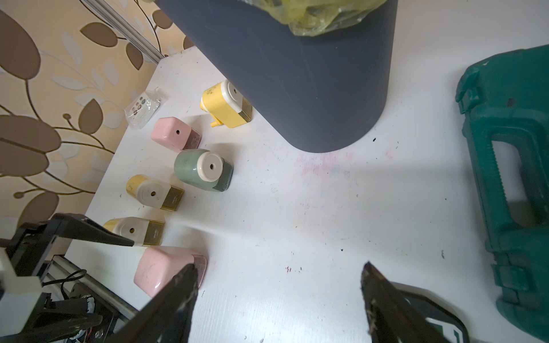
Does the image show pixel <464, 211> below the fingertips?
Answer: no
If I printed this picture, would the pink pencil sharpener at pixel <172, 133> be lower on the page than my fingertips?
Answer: no
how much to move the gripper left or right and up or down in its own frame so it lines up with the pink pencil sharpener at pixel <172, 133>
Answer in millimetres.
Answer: left: 230, then down: 33
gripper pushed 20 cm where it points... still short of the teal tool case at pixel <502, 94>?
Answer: no
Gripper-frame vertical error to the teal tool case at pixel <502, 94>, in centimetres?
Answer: up: 6.5
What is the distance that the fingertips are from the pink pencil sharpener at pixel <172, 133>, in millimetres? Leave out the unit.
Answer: 405
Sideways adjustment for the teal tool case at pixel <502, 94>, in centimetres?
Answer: right: 21.3
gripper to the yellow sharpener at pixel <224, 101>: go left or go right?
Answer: left
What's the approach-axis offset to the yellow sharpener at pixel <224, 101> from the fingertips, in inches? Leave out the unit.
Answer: 12.2
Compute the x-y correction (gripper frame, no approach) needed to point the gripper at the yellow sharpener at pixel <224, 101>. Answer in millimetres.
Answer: left: 106, then up: 32
